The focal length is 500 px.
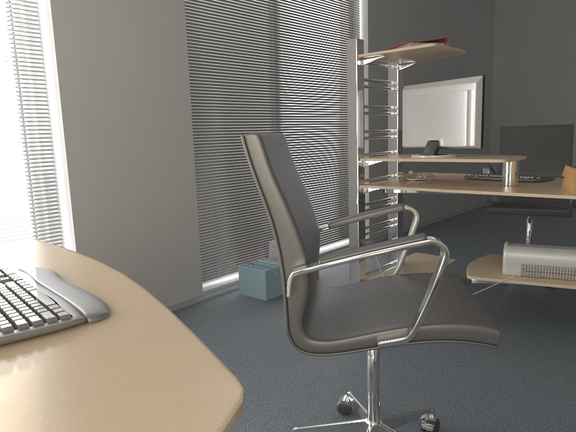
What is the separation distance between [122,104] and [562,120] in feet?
18.5

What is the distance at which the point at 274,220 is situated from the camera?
129 centimetres

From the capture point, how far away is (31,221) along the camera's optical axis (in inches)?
102

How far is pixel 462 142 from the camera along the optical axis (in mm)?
2656

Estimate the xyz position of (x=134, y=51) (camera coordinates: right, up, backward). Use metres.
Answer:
(-0.84, 0.90, -2.73)

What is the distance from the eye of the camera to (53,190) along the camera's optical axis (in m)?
2.52

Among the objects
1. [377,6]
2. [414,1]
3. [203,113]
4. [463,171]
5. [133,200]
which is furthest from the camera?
[463,171]

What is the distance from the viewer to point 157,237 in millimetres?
2943

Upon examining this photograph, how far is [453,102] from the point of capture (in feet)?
8.75

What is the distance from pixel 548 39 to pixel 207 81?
5008mm

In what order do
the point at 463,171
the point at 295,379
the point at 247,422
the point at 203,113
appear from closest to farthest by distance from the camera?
1. the point at 247,422
2. the point at 295,379
3. the point at 203,113
4. the point at 463,171

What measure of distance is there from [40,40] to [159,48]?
62 cm

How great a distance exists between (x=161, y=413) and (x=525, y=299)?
2.96m

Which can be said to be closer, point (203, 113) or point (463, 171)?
point (203, 113)

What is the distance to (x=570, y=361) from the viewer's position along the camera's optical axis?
7.29 ft

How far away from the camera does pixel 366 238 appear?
185 inches

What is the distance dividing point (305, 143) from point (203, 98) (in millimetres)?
1062

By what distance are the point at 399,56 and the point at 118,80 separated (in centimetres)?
156

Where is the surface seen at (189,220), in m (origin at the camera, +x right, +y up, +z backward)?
(-0.61, -0.03, -3.11)

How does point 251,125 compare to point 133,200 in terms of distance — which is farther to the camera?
point 251,125

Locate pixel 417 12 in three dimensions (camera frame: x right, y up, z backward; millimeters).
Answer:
(1312, 2063, -5048)

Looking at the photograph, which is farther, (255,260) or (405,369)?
(255,260)

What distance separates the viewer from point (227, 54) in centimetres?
332
